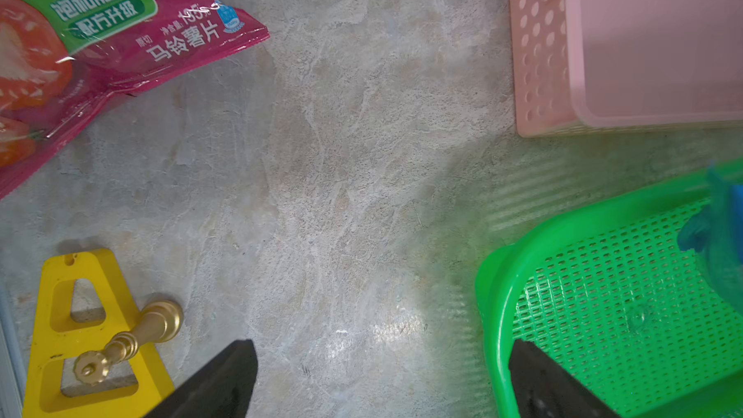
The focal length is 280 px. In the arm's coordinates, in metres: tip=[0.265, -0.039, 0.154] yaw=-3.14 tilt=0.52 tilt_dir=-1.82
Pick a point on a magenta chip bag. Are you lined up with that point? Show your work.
Magenta chip bag: pixel (106, 29)
Going straight down, the gripper lands at: (361, 259)
Offset right in the picture ≈ -0.153 m
Offset up in the picture ≈ 0.142 m
Picture right, in the arm's axes = (cos(yaw), sin(yaw)) = (cos(-3.14), sin(-3.14)) = (-1.000, -0.002)
Picture up, in the arm's axes = (-sin(yaw), cos(yaw)) = (0.002, -1.000)
Move = offset right × picture right + offset up × picture up = -0.153 × (-1.000, -0.002) + 0.142 × (0.002, -1.000) = (0.153, -0.142) m
New position = tip + move = (0.265, -0.039) + (0.153, -0.142) = (0.418, -0.181) m
Distance to move = √(0.153² + (-0.142)²) = 0.209 m
Lined up (within 0.02 m)? 0.209 ≥ 0.02, so no
